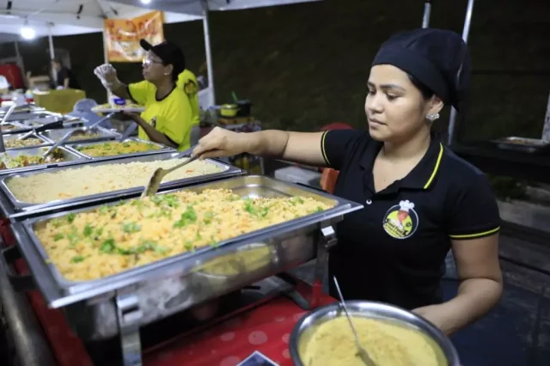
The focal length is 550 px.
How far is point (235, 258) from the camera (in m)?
0.79
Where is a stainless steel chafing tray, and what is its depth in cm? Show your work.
Location: (183, 268)
Edge pixels: (46, 301), (361, 206)
Size in the image = √((361 − 46)² + (301 − 206)²) = 329 px
Physical size ≈ 45.2 cm
Depth = focal length × physical size / size in the image = 550 × 45.2 / 329 = 75.6 cm
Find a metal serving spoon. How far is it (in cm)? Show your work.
Location: (162, 174)
Edge pixels: (141, 195), (194, 147)
Size in the image = √((194 − 141)² + (195 − 147)²) = 72 px
Physical size ≈ 14.2 cm
Depth = focal length × physical size / size in the image = 550 × 14.2 / 72 = 108.5 cm
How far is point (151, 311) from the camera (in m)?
0.73
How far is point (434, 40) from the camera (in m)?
0.95
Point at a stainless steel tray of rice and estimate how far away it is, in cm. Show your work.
Location: (172, 247)
Edge pixels: (33, 276), (360, 206)
Size in the image = √((360 − 33)² + (276 − 206)²) = 334 px
Physical size ≈ 50.4 cm
Depth = focal length × physical size / size in the image = 550 × 50.4 / 334 = 83.0 cm
